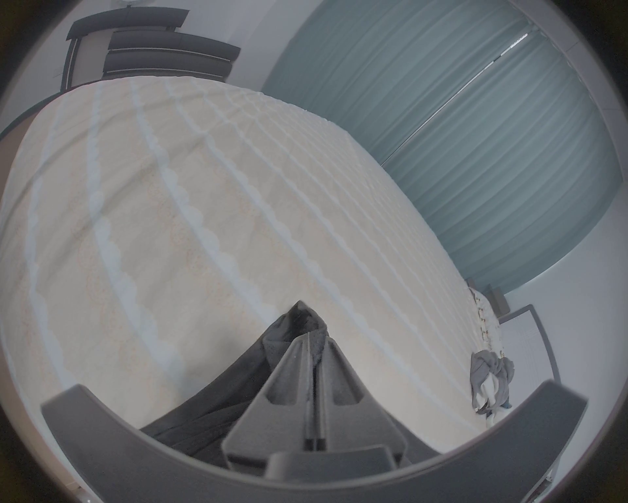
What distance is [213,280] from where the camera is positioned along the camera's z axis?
0.123m

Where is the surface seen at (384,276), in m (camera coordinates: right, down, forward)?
(0.122, 0.043, 0.279)

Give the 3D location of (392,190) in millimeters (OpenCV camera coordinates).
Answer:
(378, -294, 747)

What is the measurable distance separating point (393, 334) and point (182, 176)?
0.334 metres

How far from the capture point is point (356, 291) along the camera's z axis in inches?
8.56

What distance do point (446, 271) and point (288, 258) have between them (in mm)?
829

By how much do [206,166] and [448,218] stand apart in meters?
1.639

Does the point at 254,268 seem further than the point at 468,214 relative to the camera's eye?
No

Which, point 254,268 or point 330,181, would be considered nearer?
point 254,268

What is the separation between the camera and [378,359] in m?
0.179

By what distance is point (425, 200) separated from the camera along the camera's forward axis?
1.236 meters

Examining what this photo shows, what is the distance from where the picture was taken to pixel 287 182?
24.9cm

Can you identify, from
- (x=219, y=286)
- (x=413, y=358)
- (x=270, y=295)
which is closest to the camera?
(x=219, y=286)

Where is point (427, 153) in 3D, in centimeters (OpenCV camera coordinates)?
(89.4, -77.5, 106.5)

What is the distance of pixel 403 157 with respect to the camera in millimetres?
1173

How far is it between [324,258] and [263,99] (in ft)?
1.851

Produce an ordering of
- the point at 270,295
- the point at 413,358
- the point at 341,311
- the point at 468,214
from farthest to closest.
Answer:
the point at 468,214
the point at 413,358
the point at 341,311
the point at 270,295

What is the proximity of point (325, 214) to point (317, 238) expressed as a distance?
2.31 inches

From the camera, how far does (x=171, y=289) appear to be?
3.91 inches

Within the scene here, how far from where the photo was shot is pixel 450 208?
115.0 cm

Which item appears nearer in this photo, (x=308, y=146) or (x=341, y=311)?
(x=341, y=311)

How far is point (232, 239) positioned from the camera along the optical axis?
0.493ft

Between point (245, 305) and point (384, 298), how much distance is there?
0.208 m
